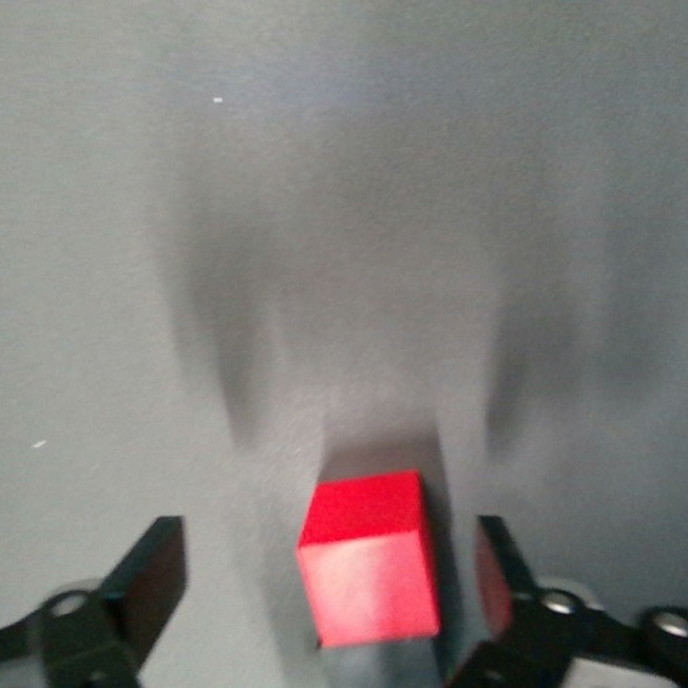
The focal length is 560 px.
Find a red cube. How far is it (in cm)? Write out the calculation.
Pixel: (366, 552)
Edges: (354, 479), (377, 641)
Size in the image = sqrt((377 - 354)**2 + (641 - 479)**2) = 164 px
Actual size ~ 4.8 cm
Depth = focal length * actual size / size in the image = 560 * 4.8 / 164 = 16.4 cm
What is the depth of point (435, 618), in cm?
16.2
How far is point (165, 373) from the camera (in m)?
0.181
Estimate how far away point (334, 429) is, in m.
0.181
